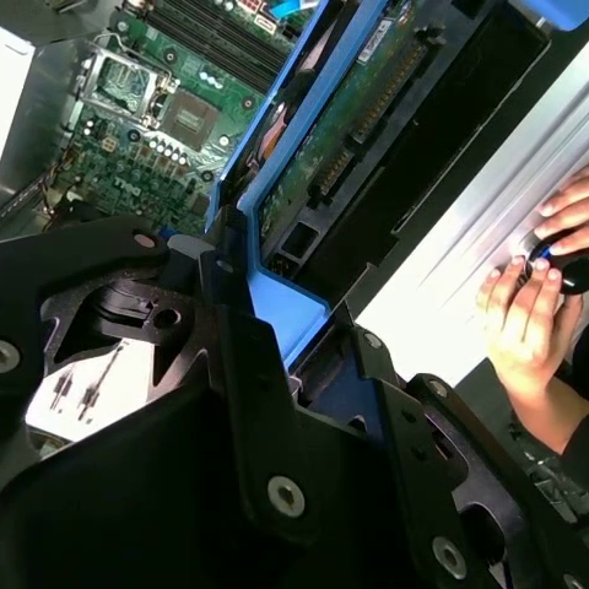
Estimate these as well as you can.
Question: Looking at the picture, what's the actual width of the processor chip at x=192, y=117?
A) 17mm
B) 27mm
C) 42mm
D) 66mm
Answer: C

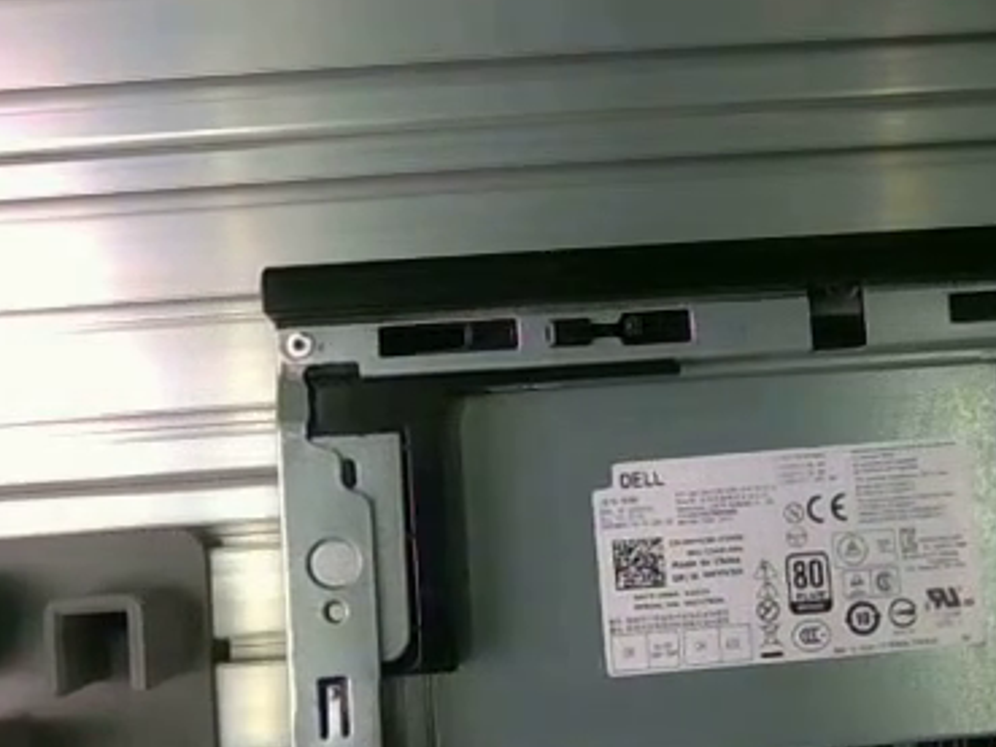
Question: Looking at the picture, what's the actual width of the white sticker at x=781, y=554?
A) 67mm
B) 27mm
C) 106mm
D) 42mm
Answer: D

